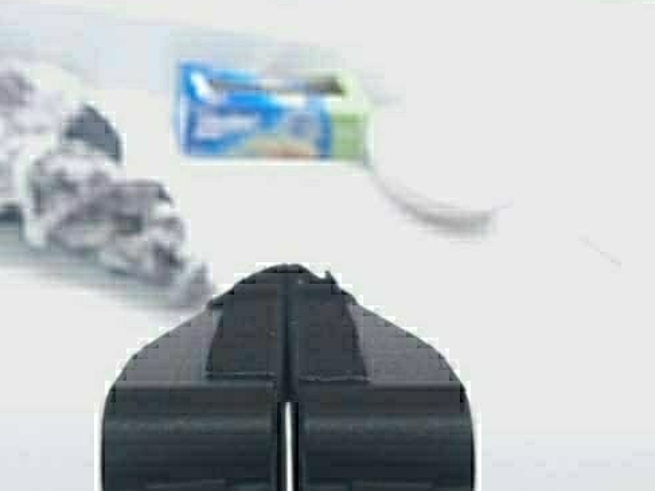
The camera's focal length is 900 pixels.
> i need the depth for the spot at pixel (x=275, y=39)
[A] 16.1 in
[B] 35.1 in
B
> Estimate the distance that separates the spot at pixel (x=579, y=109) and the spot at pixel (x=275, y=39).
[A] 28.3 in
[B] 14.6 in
B
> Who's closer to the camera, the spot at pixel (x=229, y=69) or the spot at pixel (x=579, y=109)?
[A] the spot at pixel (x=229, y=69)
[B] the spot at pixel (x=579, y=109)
A
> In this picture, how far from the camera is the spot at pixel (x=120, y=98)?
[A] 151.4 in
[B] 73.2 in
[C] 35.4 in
C
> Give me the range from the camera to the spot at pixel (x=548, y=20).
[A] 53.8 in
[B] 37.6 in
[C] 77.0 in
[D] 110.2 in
B
